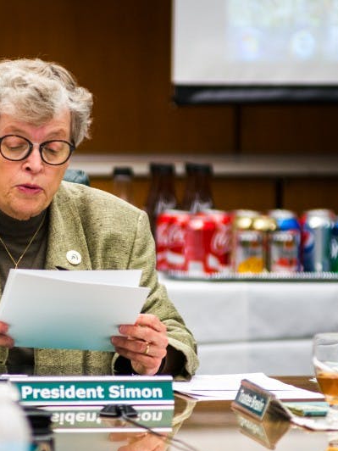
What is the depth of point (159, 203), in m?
5.631
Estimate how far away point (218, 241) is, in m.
5.273
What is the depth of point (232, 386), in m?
4.393
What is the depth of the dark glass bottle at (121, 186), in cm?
562.2
